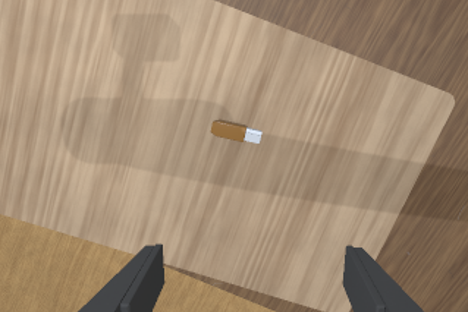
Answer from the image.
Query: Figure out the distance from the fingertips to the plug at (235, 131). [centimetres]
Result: 19.6
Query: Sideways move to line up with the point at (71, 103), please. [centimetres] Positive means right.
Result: -17.4
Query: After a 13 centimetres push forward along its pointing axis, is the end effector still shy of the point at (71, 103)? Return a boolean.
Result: true
